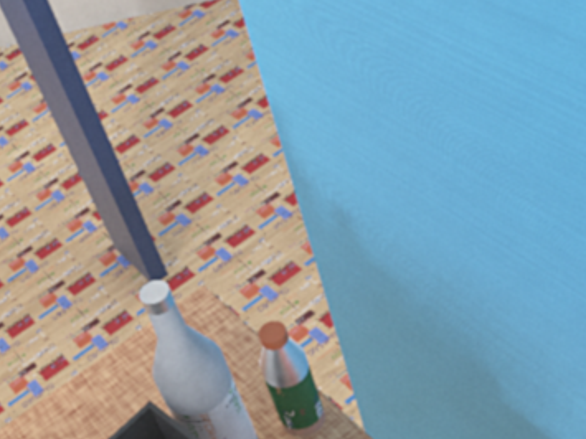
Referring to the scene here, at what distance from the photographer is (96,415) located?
130.8 cm

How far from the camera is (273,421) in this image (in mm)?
1247

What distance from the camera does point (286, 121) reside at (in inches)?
53.31

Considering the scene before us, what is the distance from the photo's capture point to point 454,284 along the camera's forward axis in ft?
4.057
